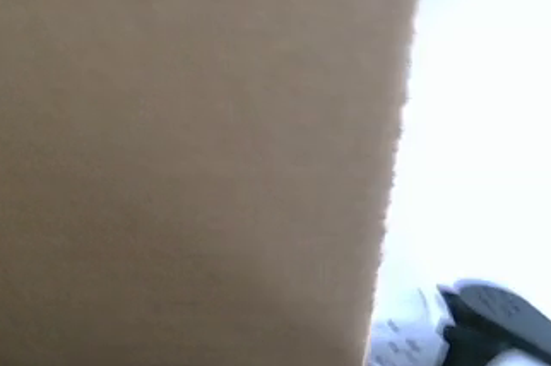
Is the brown box at (173, 5) less than 190 millimeters from where the fingers end?
A) Yes B) No
-> A)
